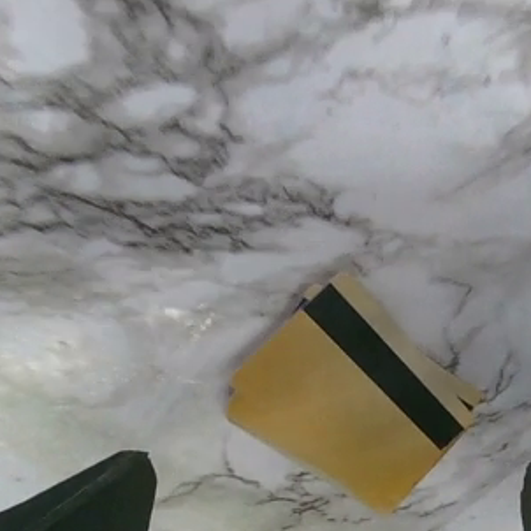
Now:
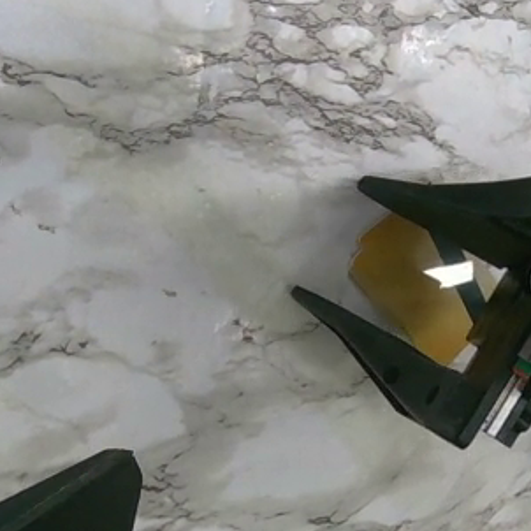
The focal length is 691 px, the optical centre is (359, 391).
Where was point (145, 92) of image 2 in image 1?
out of view
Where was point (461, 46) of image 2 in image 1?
[358, 71]
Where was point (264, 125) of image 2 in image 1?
[46, 259]
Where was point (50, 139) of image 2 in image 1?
out of view
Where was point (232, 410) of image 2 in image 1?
out of view
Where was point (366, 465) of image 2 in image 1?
out of view
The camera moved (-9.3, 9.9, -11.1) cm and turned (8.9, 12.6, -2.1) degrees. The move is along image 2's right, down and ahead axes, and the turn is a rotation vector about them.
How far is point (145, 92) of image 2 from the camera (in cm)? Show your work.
Match in image 1: out of view, so can't triangulate
Estimated depth: about 26.4 cm
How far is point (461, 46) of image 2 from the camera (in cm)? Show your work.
Match in image 1: (358, 71)
Lens distortion: small
Without the rotation = (358, 71) rotated by (-8.9, -12.6, 2.1) degrees = (217, 186)
Shift in x = 217 - 461 = -244 px
Pixels from centre = 217 - 359 = -142 px
Depth = (focal length * move right - pixels from centre * move ahead) / shift = (691 * (-9.3) - (-142) * (-11.1)) / (-244) = (-6426.3 - 1576.2) / (-244) = -8002.5 / (-244) = 32.8 cm
